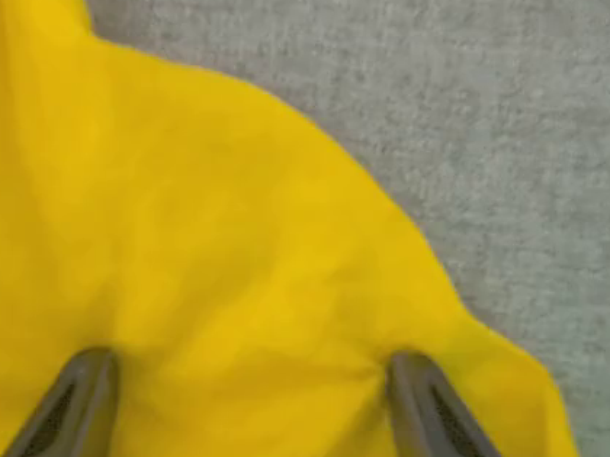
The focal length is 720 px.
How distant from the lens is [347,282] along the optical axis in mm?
92

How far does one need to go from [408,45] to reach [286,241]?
3.4 cm

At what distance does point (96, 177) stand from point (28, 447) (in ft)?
0.111

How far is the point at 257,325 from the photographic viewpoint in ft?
0.300

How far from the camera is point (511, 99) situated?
103mm

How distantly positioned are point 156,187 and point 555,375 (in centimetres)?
5.8

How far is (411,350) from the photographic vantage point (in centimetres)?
9.4

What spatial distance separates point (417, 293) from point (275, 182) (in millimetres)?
23

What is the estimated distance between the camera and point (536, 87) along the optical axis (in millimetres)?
104

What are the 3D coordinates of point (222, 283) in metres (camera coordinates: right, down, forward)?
(-0.011, 0.007, 0.092)

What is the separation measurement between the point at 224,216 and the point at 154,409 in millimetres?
27

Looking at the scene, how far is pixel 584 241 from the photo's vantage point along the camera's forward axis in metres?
0.100

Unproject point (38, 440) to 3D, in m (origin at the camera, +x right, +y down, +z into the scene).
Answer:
(-0.032, 0.025, 0.083)

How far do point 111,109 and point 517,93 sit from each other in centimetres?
5.5

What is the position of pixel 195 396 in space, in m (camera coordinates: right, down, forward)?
(-0.014, 0.022, 0.092)

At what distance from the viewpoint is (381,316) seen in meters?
0.093

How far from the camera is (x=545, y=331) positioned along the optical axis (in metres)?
0.098

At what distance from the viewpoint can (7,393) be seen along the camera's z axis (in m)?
0.090
